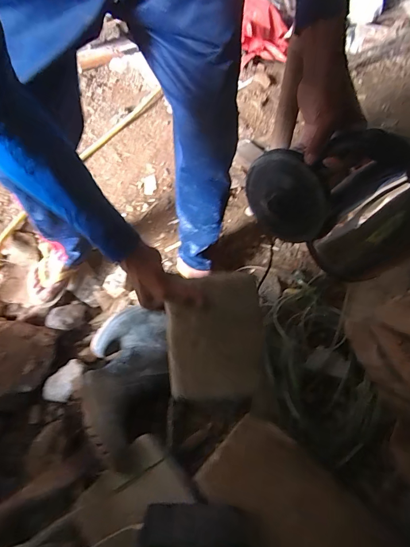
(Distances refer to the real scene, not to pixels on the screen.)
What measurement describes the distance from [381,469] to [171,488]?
0.468 meters

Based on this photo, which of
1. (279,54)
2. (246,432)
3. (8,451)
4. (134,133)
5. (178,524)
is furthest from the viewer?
(279,54)

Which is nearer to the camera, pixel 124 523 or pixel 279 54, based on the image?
pixel 124 523

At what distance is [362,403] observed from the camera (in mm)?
783

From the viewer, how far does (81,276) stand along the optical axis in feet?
3.309

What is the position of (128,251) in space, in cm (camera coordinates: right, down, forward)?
(-11.4, -3.3, 49.2)

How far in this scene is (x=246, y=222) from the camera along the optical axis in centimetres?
111.8

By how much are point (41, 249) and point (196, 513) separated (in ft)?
2.844

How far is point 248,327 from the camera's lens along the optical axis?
1.715ft

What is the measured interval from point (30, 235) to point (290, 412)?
0.962 meters

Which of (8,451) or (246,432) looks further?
(8,451)

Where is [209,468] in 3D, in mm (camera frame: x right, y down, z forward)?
(10, 396, 671)

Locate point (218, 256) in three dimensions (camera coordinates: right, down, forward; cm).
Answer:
(4.5, -5.6, 109.0)

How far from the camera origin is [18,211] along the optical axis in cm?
112.4

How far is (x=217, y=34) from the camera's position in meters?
0.482

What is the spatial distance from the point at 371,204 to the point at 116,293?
72.6 cm

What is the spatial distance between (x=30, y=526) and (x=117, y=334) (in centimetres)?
39.6

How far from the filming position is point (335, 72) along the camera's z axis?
41.6cm

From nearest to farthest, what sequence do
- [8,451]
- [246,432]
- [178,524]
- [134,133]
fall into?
[178,524]
[246,432]
[8,451]
[134,133]

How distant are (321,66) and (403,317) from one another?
64.4 cm

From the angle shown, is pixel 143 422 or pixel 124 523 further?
pixel 143 422

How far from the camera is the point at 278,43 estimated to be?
67.85 inches

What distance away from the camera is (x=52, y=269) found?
920 mm
